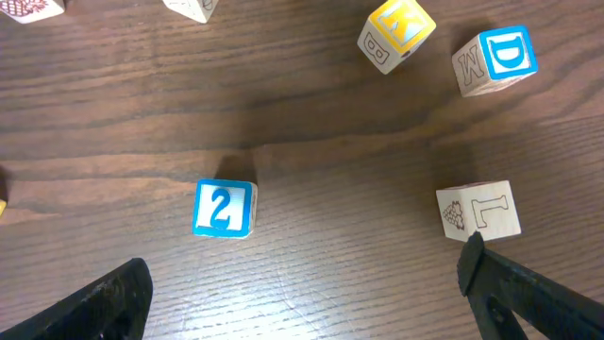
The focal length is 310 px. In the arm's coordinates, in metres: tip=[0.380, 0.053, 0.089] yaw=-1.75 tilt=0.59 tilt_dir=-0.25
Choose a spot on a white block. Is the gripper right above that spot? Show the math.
White block: at (477, 207)
Spot straight below the gripper: (292, 249)
Gap right in the image ≈ 0.102 m
Gap up in the image ≈ 0.026 m
Image right, in the arm's axes = (cos(yaw), sin(yaw)) = (cos(-1.75), sin(-1.75)) = (-0.178, -0.984)
Image up, in the arm's axes = (-sin(yaw), cos(yaw)) = (0.984, -0.178)
Move = gap right × image right + gap up × image up = 0.102 × (-0.178, -0.984) + 0.026 × (0.984, -0.178) = (0.007, -0.105) m
Target = tip + move = (0.380, 0.053) + (0.007, -0.105) = (0.387, -0.052) m
Distance to move = √(0.007² + (-0.105)²) = 0.105 m
Lined up (within 0.02 m)? 0.105 ≥ 0.02, so no
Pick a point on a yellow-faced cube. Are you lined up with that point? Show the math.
Yellow-faced cube: at (399, 25)
Spot straight below the gripper: (292, 249)
Gap right in the image ≈ 0.062 m
Gap up in the image ≈ 0.131 m
Image right, in the arm's axes = (cos(yaw), sin(yaw)) = (cos(-1.75), sin(-1.75)) = (-0.178, -0.984)
Image up, in the arm's axes = (-sin(yaw), cos(yaw)) = (0.984, -0.178)
Move = gap right × image right + gap up × image up = 0.062 × (-0.178, -0.984) + 0.131 × (0.984, -0.178) = (0.118, -0.084) m
Target = tip + move = (0.380, 0.053) + (0.118, -0.084) = (0.498, -0.031) m
Distance to move = √(0.118² + (-0.084)²) = 0.145 m
Lined up (within 0.02 m)? 0.145 ≥ 0.02, so no
